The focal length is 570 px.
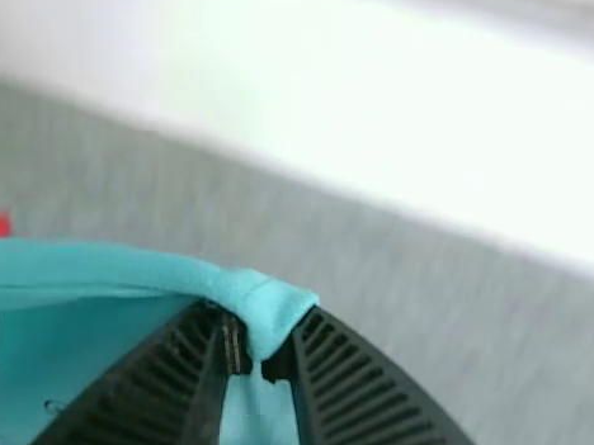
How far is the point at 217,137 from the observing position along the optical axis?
66.1 centimetres

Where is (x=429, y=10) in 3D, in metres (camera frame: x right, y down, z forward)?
(0.118, -0.189, 0.503)

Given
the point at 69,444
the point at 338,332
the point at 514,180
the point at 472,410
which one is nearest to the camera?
the point at 69,444

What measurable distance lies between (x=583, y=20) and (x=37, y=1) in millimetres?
553

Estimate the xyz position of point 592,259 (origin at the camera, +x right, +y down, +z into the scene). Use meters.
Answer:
(0.307, 0.038, 0.600)

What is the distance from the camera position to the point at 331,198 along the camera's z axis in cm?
61.3

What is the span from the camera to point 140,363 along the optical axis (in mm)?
101

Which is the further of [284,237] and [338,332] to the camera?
[284,237]

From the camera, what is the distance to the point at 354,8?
524mm

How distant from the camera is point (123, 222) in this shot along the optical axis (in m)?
0.550

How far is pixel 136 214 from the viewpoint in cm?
55.9

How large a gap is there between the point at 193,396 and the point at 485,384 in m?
0.414

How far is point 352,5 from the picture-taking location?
523 millimetres

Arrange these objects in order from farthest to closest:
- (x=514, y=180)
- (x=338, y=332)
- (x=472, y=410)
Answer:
(x=514, y=180)
(x=472, y=410)
(x=338, y=332)

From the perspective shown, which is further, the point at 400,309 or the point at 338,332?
the point at 400,309

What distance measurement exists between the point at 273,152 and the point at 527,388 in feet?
1.143

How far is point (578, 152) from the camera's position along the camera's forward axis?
540 millimetres

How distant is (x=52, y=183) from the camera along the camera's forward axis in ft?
1.918

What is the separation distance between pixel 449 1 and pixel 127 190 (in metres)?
0.357

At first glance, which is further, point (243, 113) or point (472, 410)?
point (243, 113)

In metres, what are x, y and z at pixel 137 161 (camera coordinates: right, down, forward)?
(-0.171, -0.066, 0.623)

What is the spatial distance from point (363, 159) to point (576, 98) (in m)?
0.214

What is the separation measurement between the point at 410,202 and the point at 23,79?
0.485 metres
